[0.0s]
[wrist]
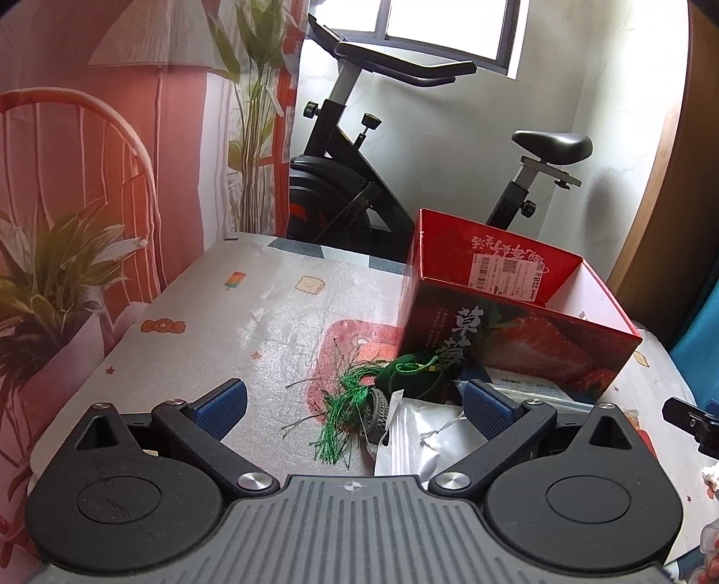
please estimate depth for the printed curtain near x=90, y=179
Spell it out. Twenty-five centimetres
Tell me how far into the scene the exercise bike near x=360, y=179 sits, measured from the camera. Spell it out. Ninety-four centimetres
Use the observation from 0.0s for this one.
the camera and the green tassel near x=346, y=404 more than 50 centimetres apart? No
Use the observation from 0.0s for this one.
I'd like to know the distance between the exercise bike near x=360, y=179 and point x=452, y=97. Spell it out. Fifty centimetres
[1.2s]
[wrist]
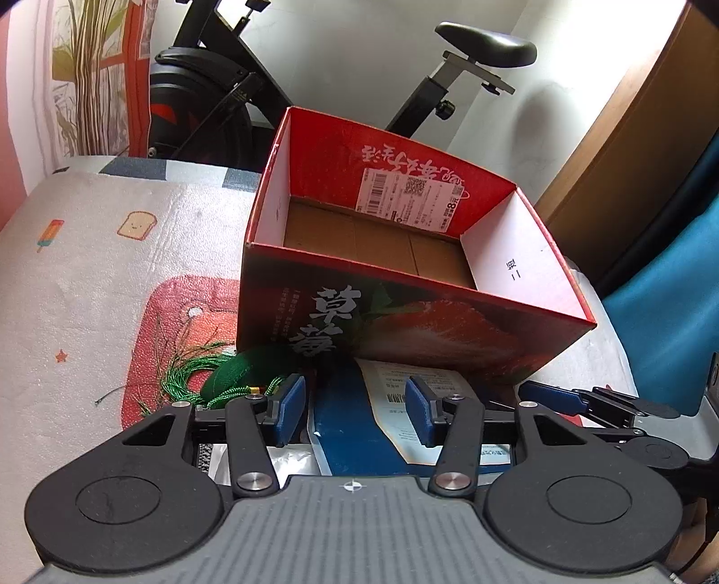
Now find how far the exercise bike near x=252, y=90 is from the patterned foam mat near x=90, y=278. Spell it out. Sixty-two centimetres
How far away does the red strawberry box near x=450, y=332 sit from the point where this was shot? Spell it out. Twenty-five centimetres
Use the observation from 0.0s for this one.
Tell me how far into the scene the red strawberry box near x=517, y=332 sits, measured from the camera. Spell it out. Thirty-three centimetres
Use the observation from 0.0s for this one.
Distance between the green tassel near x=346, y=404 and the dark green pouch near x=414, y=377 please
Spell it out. Eight centimetres
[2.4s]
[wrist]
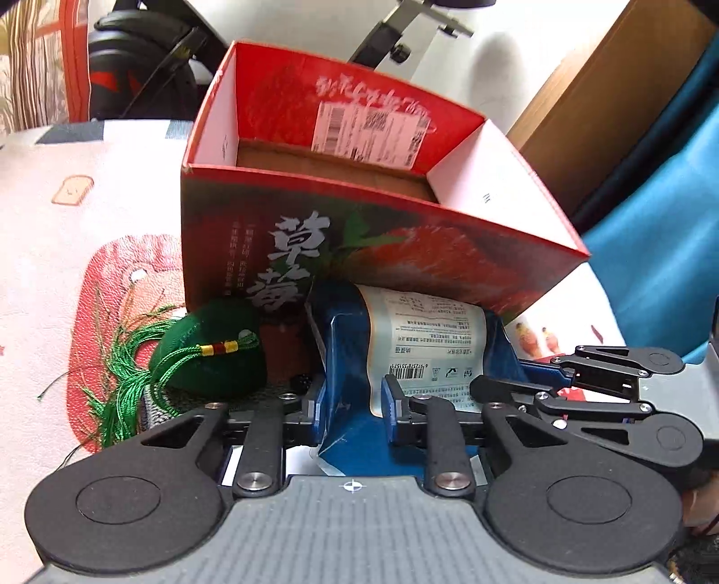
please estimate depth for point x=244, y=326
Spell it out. Seventeen centimetres
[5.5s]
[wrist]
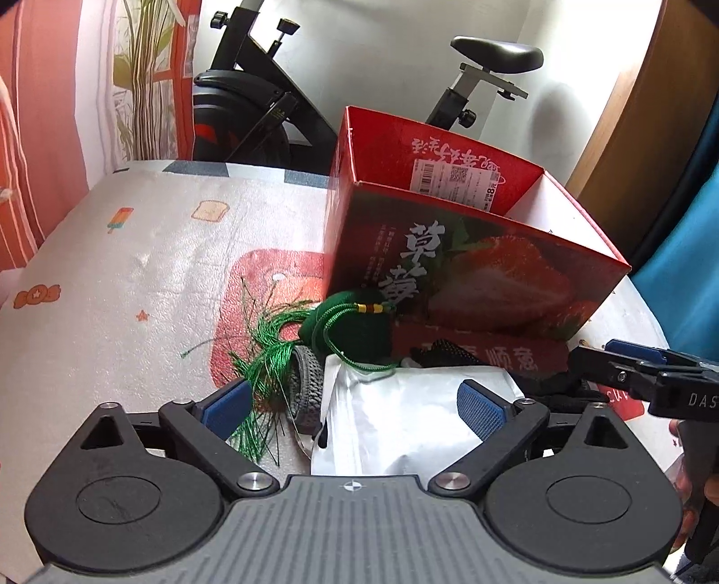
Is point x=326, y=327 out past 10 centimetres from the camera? Yes
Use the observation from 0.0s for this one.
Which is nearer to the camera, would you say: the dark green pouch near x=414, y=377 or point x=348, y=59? The dark green pouch near x=414, y=377
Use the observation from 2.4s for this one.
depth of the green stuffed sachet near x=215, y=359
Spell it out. Fifteen centimetres
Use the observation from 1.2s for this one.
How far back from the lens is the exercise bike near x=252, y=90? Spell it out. Sixty-five centimetres
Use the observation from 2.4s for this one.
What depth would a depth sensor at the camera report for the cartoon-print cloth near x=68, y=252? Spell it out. Twenty centimetres
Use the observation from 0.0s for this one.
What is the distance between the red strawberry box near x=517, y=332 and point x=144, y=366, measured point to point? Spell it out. Forty-two centimetres
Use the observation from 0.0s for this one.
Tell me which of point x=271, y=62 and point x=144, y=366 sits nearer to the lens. Point x=144, y=366
